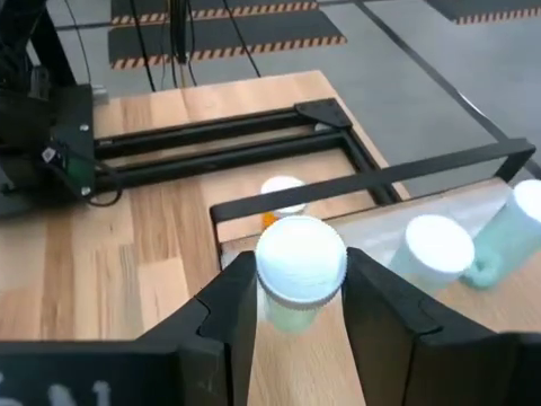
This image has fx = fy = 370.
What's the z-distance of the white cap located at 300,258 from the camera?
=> 9.7 centimetres
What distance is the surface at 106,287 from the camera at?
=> 33.7 centimetres
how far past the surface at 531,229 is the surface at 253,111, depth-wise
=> 35.1 centimetres
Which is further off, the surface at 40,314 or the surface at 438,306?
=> the surface at 40,314
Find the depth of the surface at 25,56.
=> 31.9 centimetres
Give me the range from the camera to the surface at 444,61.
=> 225.9 centimetres
